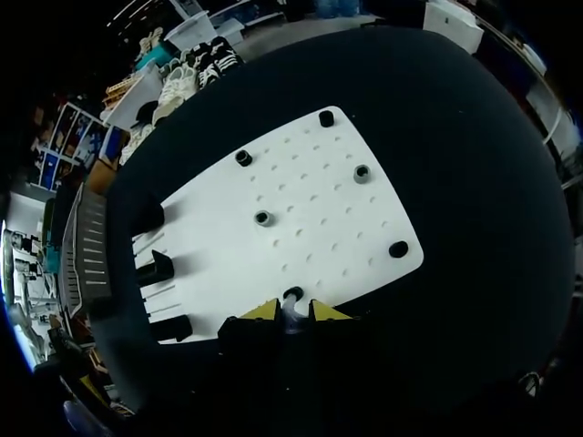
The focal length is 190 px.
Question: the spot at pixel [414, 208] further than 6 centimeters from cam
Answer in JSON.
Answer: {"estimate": true}

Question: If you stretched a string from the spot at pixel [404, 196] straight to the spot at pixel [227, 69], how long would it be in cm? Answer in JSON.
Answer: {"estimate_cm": 73.8}

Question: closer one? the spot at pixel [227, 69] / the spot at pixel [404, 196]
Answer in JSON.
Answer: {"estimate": "spot at pixel [404, 196]"}

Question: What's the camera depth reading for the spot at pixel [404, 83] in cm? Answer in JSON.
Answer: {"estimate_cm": 14.8}

